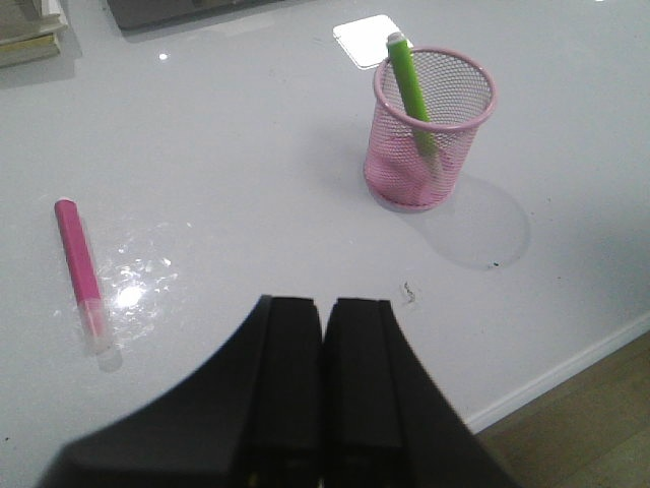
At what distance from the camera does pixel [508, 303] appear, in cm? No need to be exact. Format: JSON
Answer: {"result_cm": 38}
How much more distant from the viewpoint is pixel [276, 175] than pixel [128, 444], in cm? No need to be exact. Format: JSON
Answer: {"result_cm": 37}
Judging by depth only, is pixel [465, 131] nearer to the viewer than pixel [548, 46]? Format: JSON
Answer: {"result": true}
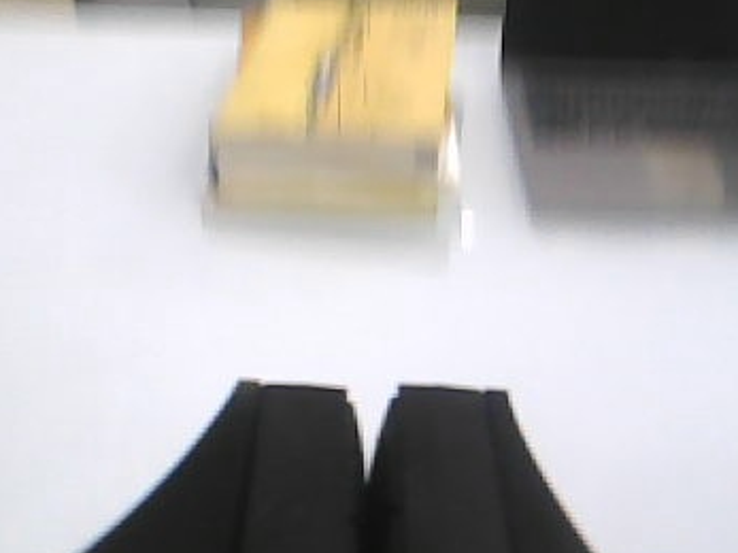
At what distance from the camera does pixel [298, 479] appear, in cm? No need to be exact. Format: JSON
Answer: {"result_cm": 10}
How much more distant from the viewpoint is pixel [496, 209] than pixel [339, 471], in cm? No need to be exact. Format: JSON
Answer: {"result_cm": 59}
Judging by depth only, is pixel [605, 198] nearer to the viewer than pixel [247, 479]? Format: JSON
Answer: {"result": false}
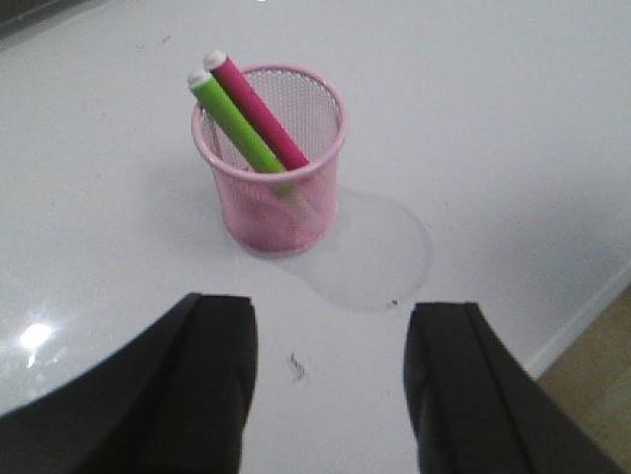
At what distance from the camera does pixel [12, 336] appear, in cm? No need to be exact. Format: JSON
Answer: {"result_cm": 38}
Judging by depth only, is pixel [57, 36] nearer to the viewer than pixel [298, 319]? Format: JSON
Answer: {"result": false}
